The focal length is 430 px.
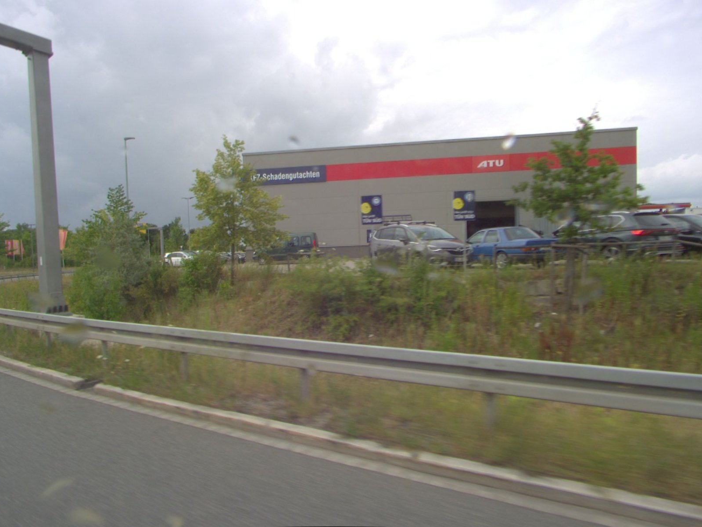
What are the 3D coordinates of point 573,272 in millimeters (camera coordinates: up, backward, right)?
(-233, -11126, 5598)

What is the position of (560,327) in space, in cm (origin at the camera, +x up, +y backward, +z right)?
(-136, -963, 456)

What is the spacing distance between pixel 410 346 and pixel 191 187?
8573mm

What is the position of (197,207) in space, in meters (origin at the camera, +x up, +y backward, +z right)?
(1.76, -13.81, -4.99)

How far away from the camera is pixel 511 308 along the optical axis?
10.7 m

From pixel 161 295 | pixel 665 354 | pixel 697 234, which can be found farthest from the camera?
pixel 161 295

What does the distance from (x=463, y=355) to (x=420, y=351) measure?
95 centimetres

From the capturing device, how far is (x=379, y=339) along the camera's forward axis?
10457mm

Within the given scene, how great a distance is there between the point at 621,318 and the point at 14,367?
12.6 m

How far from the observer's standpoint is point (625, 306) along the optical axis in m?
10.7

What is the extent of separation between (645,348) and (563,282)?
2.40 metres

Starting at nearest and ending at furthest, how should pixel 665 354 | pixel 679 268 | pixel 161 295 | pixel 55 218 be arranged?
pixel 665 354
pixel 55 218
pixel 679 268
pixel 161 295

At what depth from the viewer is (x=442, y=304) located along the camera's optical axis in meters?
10.9

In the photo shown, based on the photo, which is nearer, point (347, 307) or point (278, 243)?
point (347, 307)

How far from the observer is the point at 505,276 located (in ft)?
39.4

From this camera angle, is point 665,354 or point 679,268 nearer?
point 665,354

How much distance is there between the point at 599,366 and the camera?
9107mm

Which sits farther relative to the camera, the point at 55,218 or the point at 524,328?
the point at 55,218

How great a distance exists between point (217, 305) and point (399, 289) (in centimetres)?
640

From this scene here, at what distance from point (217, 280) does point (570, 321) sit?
41.1 ft

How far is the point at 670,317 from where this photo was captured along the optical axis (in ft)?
33.4

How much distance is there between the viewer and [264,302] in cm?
1259

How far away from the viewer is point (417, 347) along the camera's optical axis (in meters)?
10.1
